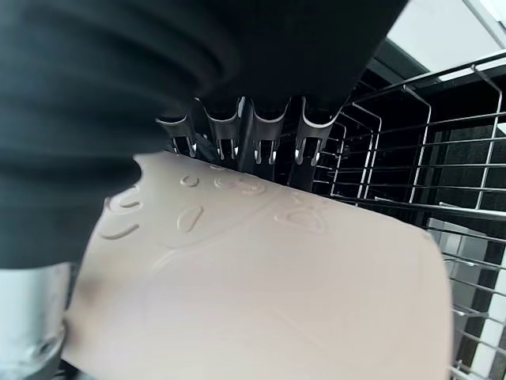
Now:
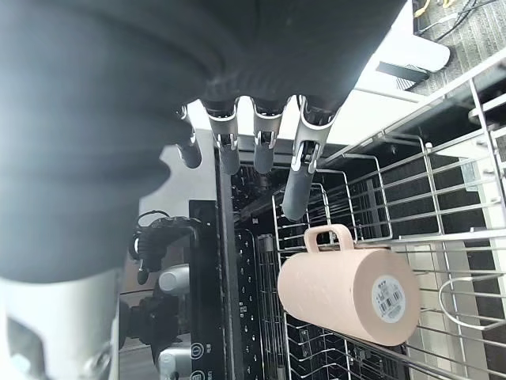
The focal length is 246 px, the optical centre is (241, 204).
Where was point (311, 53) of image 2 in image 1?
on the gripper
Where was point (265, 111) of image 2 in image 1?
on the gripper
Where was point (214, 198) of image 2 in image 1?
hidden
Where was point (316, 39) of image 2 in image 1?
on the gripper
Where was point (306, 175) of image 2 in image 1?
moved
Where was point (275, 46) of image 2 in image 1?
on the gripper
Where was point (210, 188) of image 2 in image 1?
hidden
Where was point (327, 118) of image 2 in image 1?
on the gripper
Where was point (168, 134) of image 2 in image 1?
on the gripper
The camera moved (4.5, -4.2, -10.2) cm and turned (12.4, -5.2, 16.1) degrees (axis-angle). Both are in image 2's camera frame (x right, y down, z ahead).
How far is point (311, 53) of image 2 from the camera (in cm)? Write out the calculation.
Same point in image 1: it moves with the camera, so can't triangulate
Estimated depth ≈ 6.3 cm
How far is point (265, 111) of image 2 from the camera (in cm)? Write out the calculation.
Same point in image 1: it moves with the camera, so can't triangulate
Estimated depth ≈ 12.3 cm
